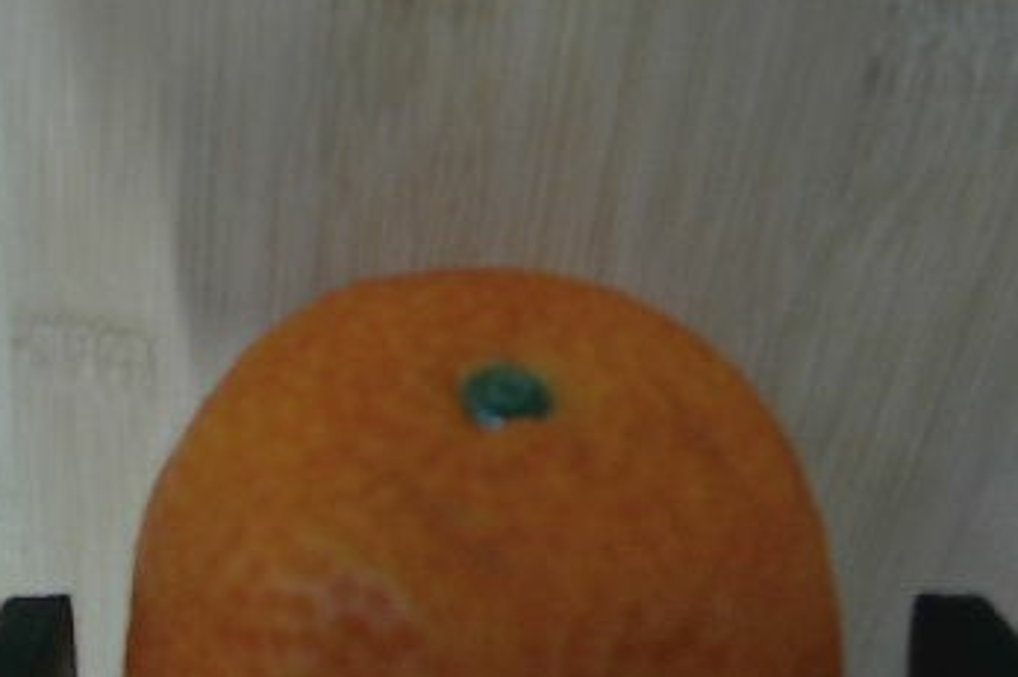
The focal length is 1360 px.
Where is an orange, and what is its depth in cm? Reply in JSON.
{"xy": [489, 607], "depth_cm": 11.0}
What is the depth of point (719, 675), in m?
0.112
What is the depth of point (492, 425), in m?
0.120
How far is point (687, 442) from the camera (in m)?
0.123
